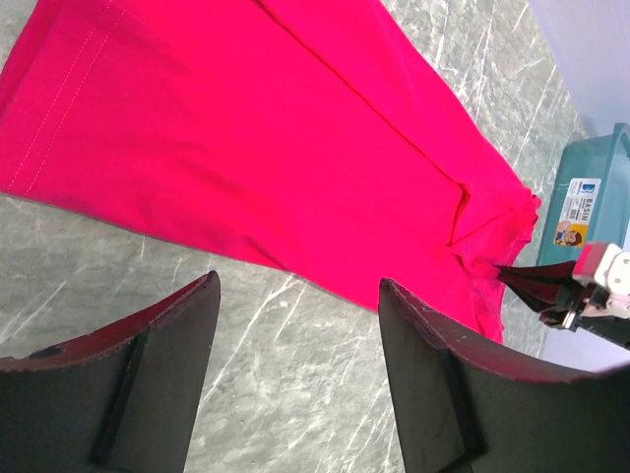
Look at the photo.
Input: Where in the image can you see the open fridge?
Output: This photo doesn't show any open fridge.
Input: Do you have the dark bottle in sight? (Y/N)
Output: N
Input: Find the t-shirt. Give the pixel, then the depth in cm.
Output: x=276, y=138, 28.9 cm
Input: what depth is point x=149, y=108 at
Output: The camera is 22.5 cm from point x=149, y=108.
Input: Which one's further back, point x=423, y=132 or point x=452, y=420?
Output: Farther: point x=423, y=132
